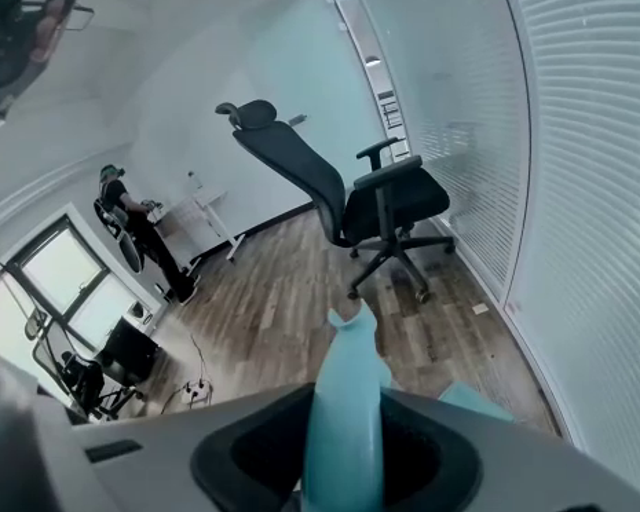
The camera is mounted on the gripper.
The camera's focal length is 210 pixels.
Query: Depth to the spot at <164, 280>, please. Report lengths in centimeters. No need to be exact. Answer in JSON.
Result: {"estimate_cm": 263}
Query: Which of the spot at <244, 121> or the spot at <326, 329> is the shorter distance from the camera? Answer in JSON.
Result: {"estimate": "spot at <244, 121>"}
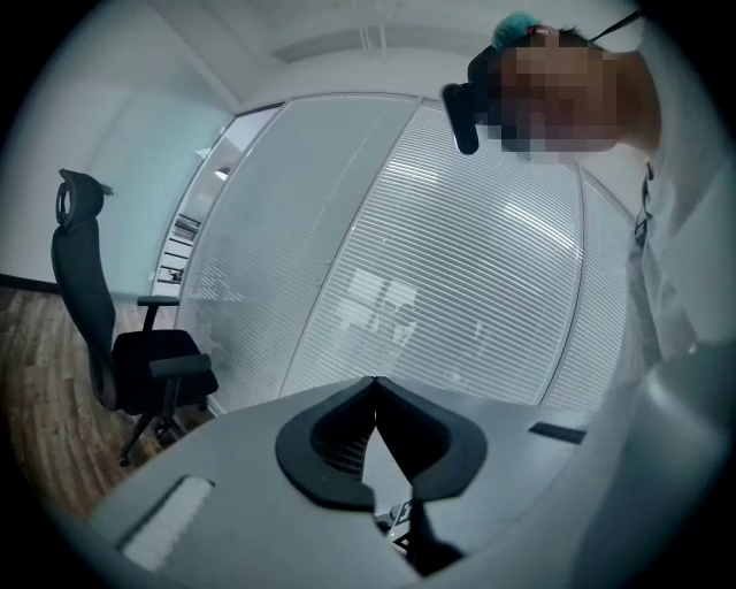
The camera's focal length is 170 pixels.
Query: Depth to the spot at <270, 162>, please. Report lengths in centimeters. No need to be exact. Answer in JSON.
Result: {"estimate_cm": 88}
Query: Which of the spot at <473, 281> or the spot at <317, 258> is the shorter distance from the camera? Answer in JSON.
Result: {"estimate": "spot at <473, 281>"}
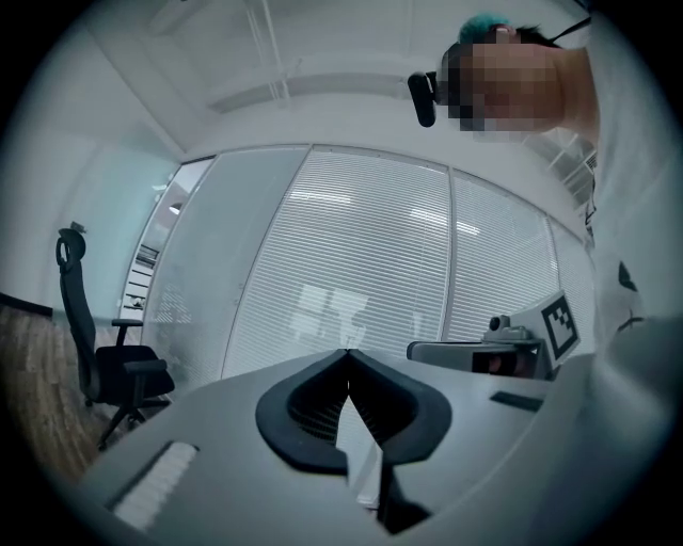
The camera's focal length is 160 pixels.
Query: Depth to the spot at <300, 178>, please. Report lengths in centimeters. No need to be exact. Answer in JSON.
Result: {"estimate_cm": 105}
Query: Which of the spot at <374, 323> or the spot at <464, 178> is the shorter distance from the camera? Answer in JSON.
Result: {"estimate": "spot at <374, 323>"}
